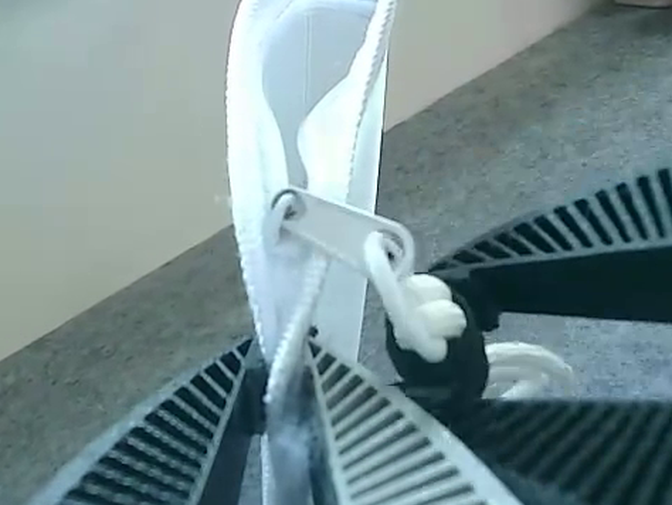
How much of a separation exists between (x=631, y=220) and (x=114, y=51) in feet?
1.336

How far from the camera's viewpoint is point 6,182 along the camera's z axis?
433 mm

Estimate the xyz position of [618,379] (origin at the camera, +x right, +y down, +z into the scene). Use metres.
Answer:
(0.132, 0.060, 0.313)

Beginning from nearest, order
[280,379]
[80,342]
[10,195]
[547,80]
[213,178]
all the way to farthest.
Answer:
[280,379], [10,195], [80,342], [213,178], [547,80]

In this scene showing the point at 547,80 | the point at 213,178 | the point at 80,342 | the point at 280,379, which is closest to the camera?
the point at 280,379

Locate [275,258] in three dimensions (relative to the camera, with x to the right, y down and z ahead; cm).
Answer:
(-1.2, 0.1, 13.2)

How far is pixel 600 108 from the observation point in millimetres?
511

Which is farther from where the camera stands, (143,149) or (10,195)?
(143,149)

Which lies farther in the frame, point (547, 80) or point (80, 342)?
point (547, 80)

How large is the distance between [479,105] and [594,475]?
1.713 feet

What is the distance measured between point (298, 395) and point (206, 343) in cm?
32.0

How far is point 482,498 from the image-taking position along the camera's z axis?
0.082 m

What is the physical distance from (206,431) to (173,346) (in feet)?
1.156

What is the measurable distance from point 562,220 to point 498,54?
542 mm

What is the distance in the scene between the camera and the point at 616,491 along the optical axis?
0.296ft

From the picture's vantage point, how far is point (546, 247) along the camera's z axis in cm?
13.1

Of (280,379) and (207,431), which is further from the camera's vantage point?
(280,379)

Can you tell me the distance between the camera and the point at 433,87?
599 mm

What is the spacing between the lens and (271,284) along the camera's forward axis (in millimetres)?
132

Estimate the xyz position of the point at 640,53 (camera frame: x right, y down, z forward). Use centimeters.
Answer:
(25.8, -16.9, 56.7)

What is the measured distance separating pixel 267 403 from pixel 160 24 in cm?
39.7

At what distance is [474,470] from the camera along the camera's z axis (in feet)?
0.288

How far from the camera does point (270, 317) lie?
0.430 ft
